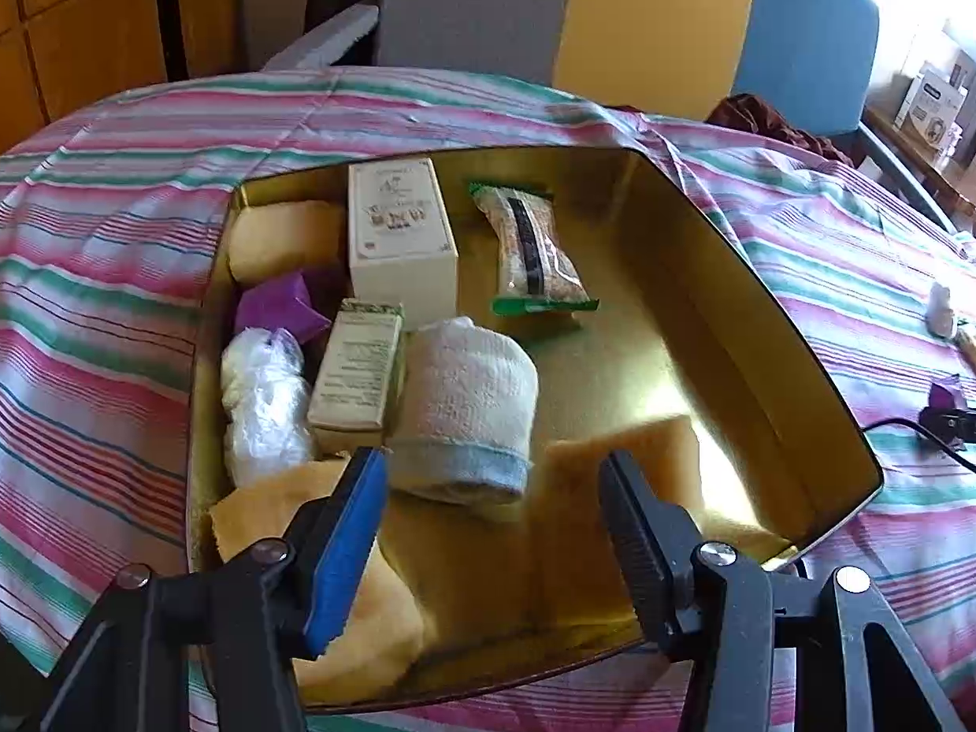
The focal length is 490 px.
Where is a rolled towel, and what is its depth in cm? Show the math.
Pixel: (463, 401)
Endpoints: (398, 400), (532, 425)
Span in pixels = √((532 - 398)² + (425 - 400)²) = 136 px
Actual span ≈ 5.3 cm
Distance = focal length × actual span / span in pixels = 490 × 5.3 / 136 = 19.1 cm
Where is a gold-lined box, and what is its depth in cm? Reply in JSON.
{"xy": [770, 328], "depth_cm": 23.1}
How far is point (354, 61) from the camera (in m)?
0.895
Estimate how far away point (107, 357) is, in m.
0.220
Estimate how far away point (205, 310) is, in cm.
18.9
